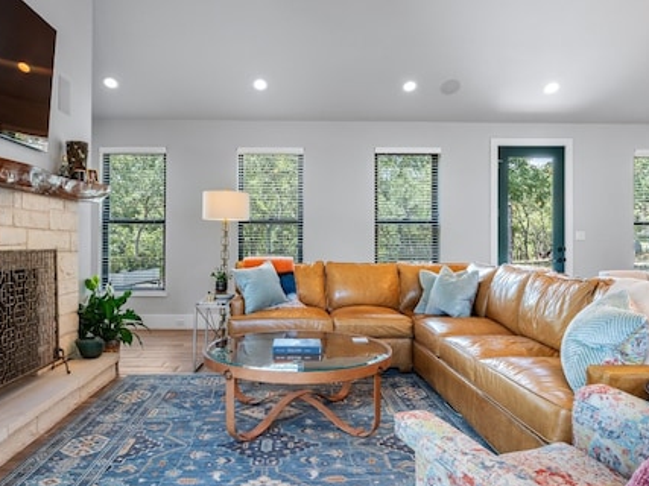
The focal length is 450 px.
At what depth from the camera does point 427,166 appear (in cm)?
572

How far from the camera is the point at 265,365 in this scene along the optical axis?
90.2 inches

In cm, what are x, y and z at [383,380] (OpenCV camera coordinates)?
(44, 105, 344)

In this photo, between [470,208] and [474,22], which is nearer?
[474,22]

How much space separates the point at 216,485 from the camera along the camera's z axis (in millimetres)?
1905

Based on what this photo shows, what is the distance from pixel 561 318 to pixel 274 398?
180 centimetres

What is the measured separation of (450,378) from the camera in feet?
9.29

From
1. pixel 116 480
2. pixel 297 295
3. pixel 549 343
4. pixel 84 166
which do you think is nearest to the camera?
pixel 116 480

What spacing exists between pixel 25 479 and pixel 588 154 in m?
6.35

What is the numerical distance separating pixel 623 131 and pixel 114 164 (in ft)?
20.6

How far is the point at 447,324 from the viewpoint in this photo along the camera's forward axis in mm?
3373

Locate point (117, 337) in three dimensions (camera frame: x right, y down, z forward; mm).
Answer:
(-1612, 740, 3373)

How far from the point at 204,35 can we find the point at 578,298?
386 cm

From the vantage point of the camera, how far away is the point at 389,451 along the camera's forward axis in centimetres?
225

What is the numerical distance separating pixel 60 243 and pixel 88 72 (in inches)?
60.4

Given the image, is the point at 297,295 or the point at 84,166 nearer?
the point at 84,166

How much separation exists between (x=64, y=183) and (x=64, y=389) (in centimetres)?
134

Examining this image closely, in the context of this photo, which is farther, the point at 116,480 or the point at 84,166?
the point at 84,166

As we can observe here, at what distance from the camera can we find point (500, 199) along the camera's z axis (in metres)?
5.74

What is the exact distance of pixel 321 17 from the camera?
4.25 m

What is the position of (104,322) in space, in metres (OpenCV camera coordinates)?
(-1.69, 0.61, 3.32)

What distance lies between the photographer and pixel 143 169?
5403 millimetres

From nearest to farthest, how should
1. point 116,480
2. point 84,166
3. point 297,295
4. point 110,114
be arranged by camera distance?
1. point 116,480
2. point 84,166
3. point 297,295
4. point 110,114
